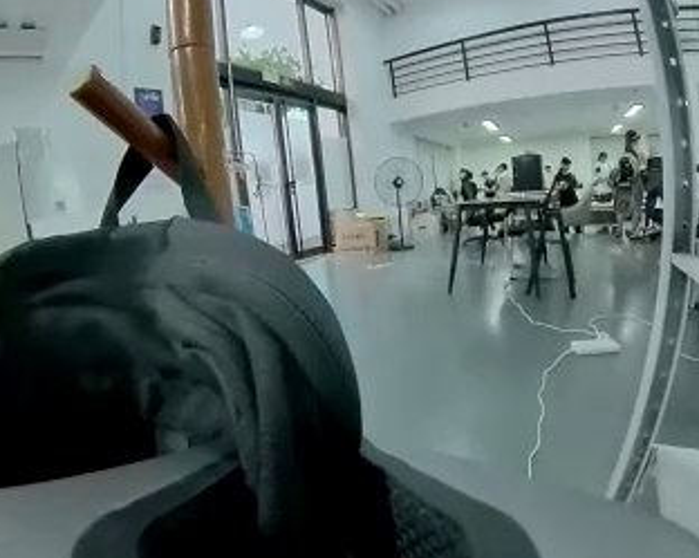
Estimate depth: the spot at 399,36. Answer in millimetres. I'd estimate 5403 millimetres.
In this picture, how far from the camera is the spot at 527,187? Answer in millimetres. Maybe 3854 millimetres.
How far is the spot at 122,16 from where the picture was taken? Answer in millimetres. Somewhere near 2263 millimetres.
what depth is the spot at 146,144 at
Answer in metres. About 0.130 metres.
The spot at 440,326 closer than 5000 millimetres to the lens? Yes.
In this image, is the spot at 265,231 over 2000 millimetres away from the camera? Yes.
